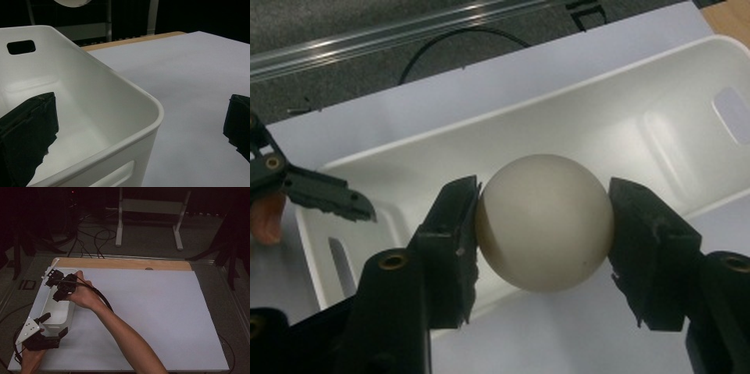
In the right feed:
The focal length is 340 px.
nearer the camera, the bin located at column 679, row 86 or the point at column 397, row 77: bin located at column 679, row 86
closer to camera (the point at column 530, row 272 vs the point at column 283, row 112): point at column 530, row 272
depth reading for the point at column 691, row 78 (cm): 24.3
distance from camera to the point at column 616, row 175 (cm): 28.0
